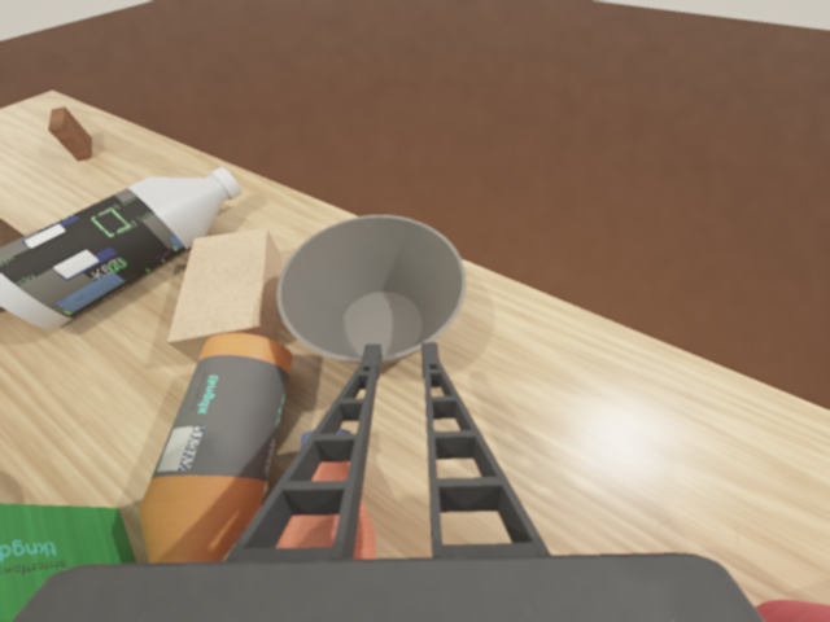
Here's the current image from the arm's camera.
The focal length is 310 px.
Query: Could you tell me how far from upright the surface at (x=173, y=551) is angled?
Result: 59 degrees
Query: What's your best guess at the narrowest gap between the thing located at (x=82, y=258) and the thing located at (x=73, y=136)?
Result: 8.7 in
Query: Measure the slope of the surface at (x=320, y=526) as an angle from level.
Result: 26 degrees
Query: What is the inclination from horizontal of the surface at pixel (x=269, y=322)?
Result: 90 degrees
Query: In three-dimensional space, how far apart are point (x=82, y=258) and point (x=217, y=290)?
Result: 4.4 in
